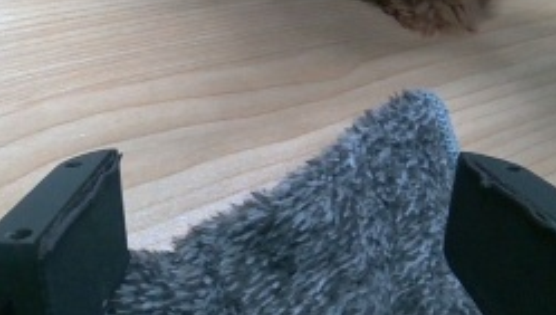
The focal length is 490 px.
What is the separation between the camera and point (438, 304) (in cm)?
13.0

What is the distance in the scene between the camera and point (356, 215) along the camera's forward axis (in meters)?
0.132

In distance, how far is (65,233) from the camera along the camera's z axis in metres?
0.073

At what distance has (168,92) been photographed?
0.181 m

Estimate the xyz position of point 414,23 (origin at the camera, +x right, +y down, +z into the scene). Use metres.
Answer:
(0.063, -0.062, 0.232)

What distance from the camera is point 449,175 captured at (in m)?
0.149

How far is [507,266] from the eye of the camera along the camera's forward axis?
0.087 meters

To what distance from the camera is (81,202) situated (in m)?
0.082

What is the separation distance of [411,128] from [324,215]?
4.0 centimetres

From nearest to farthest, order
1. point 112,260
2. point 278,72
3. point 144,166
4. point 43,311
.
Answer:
1. point 43,311
2. point 112,260
3. point 144,166
4. point 278,72

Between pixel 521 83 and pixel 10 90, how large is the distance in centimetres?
21.0

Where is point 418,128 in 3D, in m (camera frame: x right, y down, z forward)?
(0.042, -0.008, 0.147)

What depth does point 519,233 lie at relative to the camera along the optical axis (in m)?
0.084

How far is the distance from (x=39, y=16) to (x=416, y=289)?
0.566 ft

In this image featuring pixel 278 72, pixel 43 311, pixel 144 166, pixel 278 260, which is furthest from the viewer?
pixel 278 72

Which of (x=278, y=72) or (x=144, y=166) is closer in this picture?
(x=144, y=166)

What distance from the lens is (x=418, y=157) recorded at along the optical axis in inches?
5.75

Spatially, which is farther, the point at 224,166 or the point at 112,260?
the point at 224,166

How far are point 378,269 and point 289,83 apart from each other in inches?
3.58

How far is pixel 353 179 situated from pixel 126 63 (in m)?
0.104

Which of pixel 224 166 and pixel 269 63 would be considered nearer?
pixel 224 166

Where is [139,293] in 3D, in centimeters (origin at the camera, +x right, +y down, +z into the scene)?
(-2.9, 2.9, 9.9)
